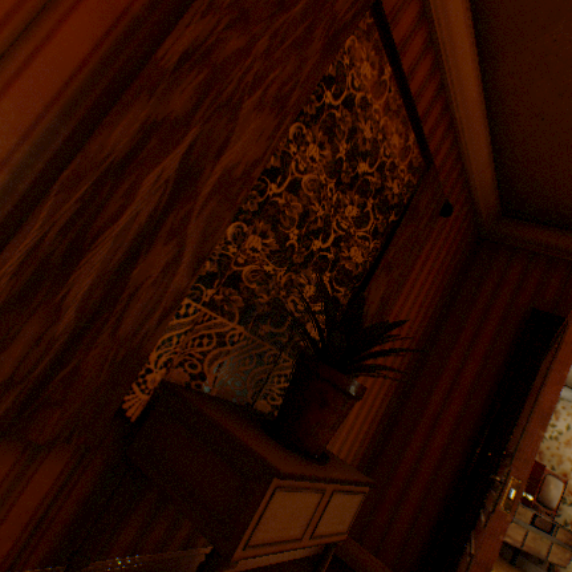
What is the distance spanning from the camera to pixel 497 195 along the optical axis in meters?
3.46

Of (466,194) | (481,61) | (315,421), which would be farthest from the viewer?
(466,194)

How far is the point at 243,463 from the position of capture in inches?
48.2

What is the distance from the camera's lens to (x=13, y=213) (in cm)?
109

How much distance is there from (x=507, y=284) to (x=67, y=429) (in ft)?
11.4

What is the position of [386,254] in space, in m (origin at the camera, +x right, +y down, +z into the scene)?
(0.57, -0.18, 2.33)

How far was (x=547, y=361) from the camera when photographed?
2564 mm

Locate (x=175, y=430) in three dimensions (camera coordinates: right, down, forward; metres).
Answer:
(-0.34, 0.45, 1.40)

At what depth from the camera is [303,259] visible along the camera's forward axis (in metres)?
2.78

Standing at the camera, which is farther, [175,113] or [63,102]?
[175,113]

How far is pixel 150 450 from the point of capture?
1.41 meters

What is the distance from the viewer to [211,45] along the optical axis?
1.18 meters

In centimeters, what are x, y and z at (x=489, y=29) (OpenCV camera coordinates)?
(113, -142, 219)

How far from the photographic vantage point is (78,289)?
1.14 metres

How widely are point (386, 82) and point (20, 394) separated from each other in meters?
1.93

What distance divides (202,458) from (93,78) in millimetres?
1085

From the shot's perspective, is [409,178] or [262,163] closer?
[262,163]

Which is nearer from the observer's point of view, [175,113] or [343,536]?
[175,113]

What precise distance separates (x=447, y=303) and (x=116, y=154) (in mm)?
3303

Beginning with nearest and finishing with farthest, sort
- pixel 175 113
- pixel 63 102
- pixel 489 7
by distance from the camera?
pixel 63 102, pixel 175 113, pixel 489 7

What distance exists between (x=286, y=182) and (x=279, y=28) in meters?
0.70

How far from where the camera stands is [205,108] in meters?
1.21

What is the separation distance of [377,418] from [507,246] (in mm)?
1958
